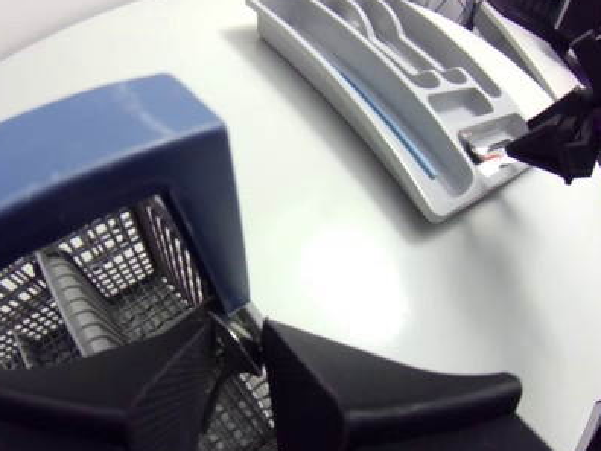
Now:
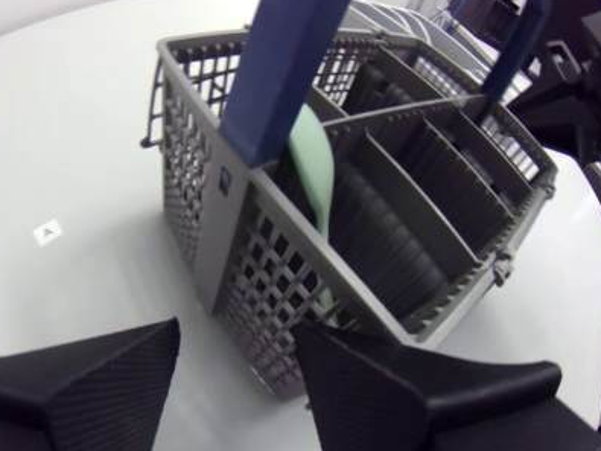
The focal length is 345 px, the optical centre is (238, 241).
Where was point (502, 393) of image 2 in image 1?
on the gripper
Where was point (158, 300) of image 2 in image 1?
out of view
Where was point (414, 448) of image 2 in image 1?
on the gripper
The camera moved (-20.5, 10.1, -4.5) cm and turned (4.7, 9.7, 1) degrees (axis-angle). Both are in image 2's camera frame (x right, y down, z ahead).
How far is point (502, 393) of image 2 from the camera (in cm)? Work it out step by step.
In image 1: it moves with the camera, so can't triangulate
Depth by eye: about 3.4 cm
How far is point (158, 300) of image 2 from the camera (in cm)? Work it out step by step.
In image 1: out of view, so can't triangulate
Depth by eye: about 19.1 cm
